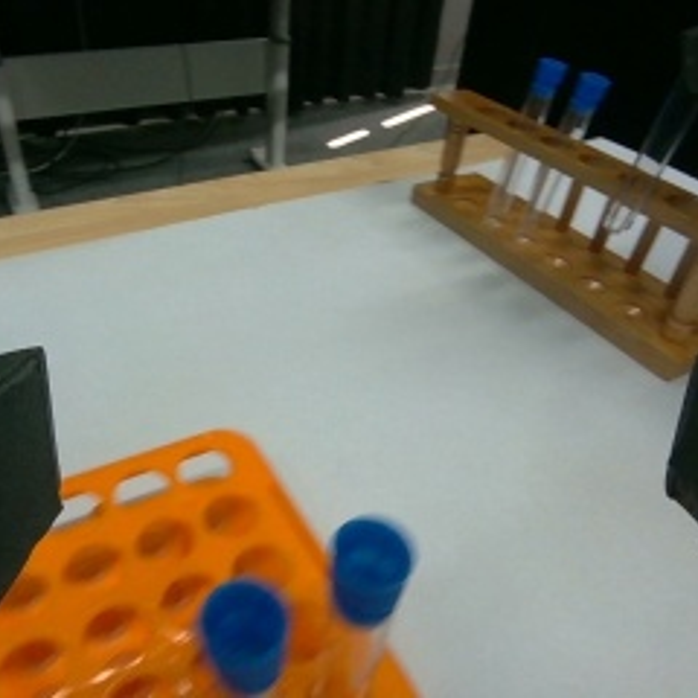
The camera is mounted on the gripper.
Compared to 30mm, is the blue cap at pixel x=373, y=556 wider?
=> No
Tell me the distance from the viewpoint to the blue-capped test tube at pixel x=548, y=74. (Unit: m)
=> Roughly 0.390m
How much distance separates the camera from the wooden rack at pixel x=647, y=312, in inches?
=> Roughly 15.0in
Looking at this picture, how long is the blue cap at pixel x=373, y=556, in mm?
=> Roughly 20mm
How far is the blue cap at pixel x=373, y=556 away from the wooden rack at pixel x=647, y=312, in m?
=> Roughly 0.329m
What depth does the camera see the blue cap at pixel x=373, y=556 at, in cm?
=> Roughly 12.2cm
